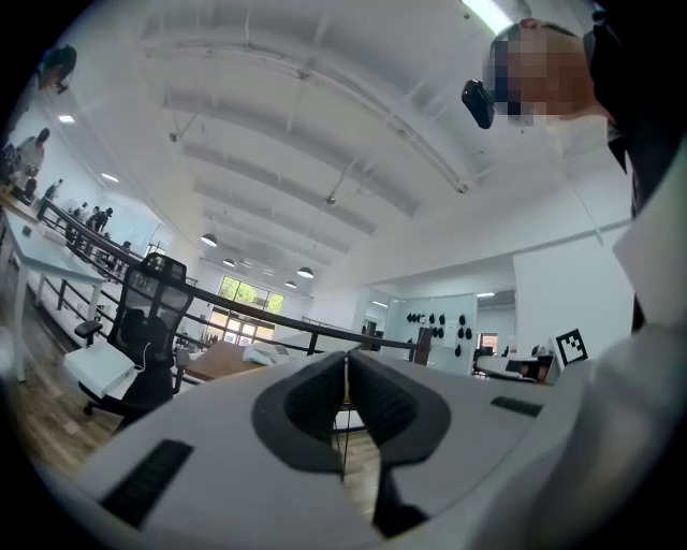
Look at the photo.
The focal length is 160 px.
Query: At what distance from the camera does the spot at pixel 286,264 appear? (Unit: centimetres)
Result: 692.8 centimetres.
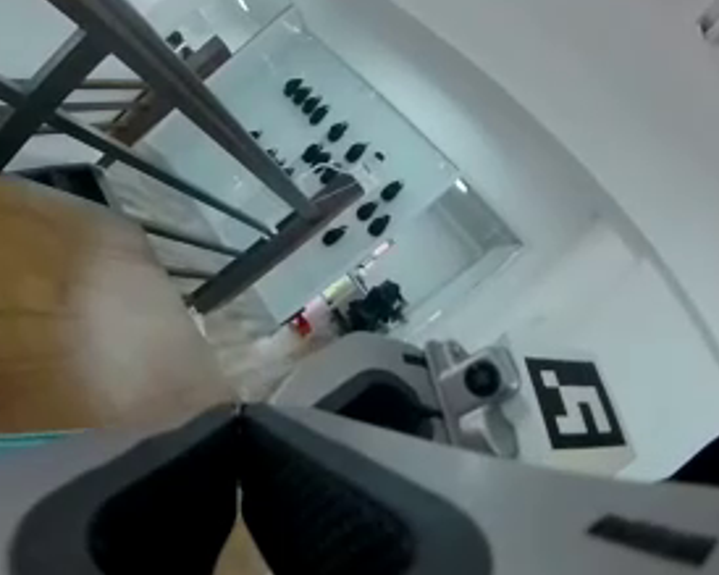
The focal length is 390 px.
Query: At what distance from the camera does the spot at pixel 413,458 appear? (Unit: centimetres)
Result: 8.7 centimetres.
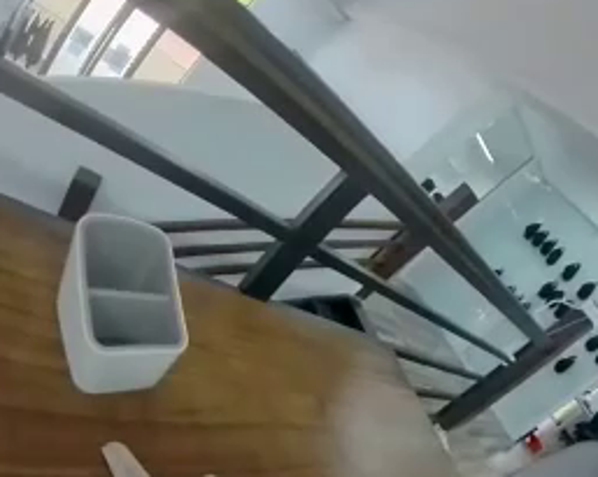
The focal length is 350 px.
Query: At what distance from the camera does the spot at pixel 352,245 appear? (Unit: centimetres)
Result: 267.3 centimetres.
